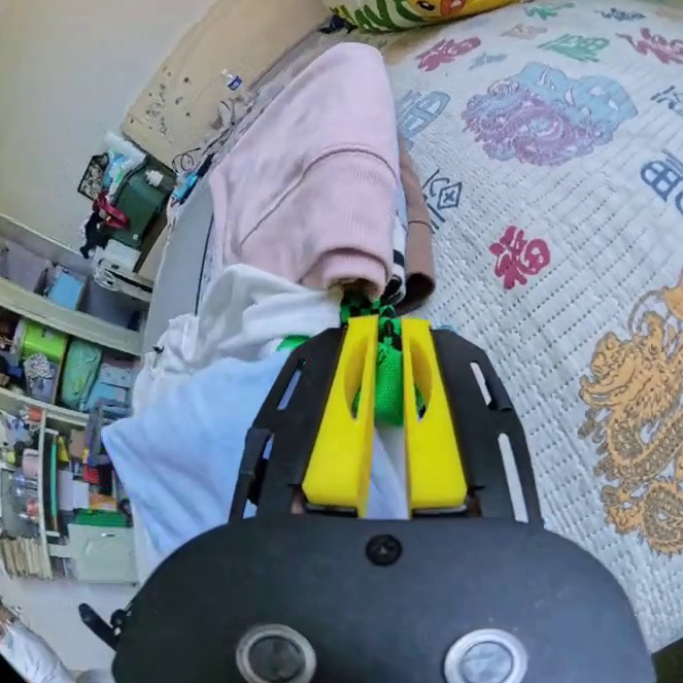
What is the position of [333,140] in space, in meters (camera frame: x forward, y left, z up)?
(0.227, 0.014, 0.180)

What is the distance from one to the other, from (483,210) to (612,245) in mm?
145

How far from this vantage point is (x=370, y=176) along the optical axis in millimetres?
218

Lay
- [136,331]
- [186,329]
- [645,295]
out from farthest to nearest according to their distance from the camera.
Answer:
[136,331] > [186,329] > [645,295]

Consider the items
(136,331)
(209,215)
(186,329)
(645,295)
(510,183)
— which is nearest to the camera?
(645,295)

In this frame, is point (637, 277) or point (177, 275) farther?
point (177, 275)

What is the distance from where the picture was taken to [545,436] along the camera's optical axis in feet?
0.636

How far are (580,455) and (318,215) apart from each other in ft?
0.947

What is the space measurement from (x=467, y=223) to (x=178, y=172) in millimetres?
2176

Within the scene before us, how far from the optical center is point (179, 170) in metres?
1.683

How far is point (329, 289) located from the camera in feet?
0.763

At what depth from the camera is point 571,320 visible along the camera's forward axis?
0.648ft

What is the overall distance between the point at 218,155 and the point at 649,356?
195.7 cm

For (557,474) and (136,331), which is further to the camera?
(136,331)

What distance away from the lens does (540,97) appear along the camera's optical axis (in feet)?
0.825

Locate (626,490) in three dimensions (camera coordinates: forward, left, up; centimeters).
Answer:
(13.5, -21.3, -12.2)

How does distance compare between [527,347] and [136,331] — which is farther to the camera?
[136,331]

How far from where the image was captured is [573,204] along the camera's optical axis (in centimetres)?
21.0

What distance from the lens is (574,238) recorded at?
206mm

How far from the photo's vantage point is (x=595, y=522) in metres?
0.145

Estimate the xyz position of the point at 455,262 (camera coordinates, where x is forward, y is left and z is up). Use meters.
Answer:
(0.294, -0.123, 0.087)

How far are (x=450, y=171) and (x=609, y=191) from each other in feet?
0.654

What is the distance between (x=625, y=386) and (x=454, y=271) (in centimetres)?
20.4
